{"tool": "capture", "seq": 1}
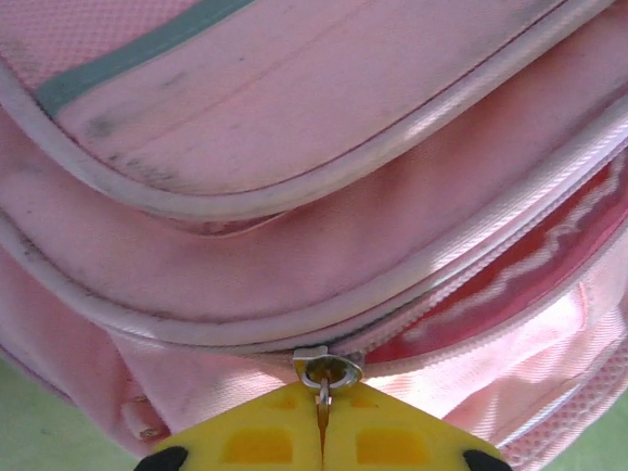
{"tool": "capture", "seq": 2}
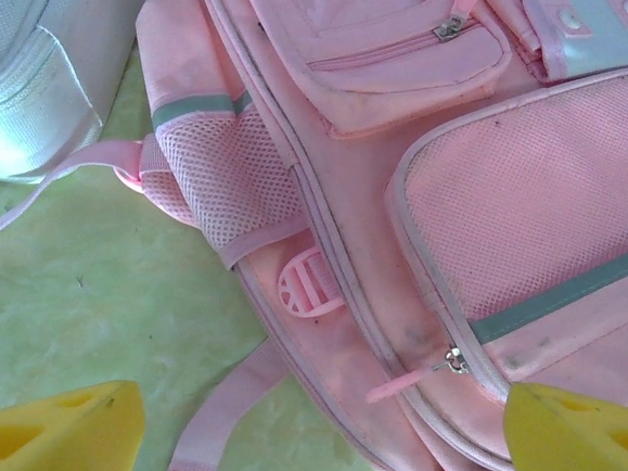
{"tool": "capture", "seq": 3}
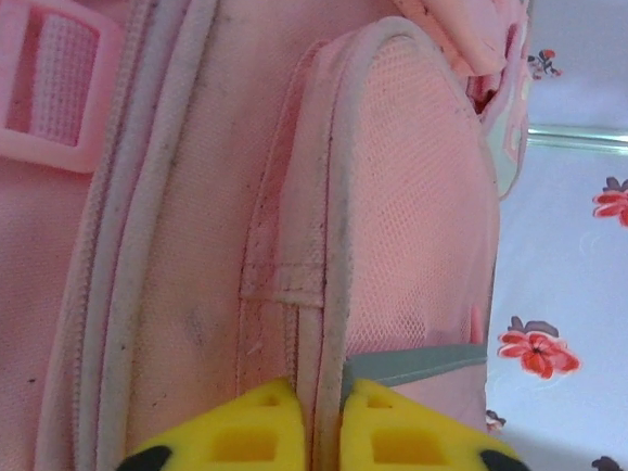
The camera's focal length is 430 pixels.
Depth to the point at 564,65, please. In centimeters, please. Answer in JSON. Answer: {"value_cm": 58.4}
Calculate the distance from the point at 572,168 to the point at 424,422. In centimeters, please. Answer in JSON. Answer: {"value_cm": 79.3}
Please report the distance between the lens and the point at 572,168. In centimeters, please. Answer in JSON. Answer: {"value_cm": 72.4}
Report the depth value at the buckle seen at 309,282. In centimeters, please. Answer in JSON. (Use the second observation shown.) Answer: {"value_cm": 20.8}
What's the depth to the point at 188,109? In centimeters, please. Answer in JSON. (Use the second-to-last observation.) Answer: {"value_cm": 22.6}
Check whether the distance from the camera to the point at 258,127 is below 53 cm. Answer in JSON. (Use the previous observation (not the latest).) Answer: {"value": true}
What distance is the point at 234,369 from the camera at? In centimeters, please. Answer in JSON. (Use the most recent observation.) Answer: {"value_cm": 10.3}
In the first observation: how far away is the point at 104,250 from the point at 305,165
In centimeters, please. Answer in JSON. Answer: {"value_cm": 4.5}
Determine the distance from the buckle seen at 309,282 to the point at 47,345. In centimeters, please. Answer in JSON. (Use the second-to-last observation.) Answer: {"value_cm": 15.4}
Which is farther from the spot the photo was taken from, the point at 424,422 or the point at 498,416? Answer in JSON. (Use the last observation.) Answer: {"value": "point at 498,416"}
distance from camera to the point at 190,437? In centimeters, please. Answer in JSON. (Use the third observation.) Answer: {"value_cm": 6.6}
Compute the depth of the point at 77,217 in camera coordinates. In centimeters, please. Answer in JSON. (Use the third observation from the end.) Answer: {"value_cm": 9.0}
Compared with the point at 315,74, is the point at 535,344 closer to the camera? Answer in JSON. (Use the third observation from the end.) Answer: {"value": false}
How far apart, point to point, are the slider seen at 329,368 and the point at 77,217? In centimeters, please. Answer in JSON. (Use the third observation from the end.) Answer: {"value_cm": 6.1}
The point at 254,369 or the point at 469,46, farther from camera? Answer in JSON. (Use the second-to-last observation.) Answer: {"value": "point at 254,369"}
